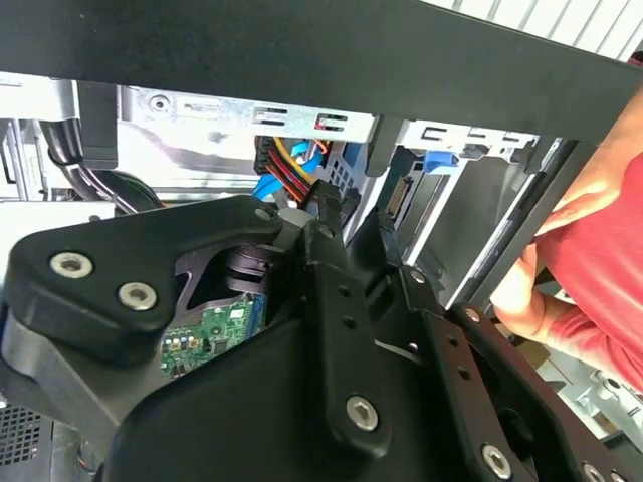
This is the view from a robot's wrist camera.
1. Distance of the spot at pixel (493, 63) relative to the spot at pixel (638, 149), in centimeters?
47.7
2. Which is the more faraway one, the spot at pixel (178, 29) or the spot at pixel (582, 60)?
spot at pixel (582, 60)
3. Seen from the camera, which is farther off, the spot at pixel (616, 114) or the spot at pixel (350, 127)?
spot at pixel (616, 114)
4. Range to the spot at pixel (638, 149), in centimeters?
48.4
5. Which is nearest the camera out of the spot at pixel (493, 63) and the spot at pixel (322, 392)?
spot at pixel (322, 392)
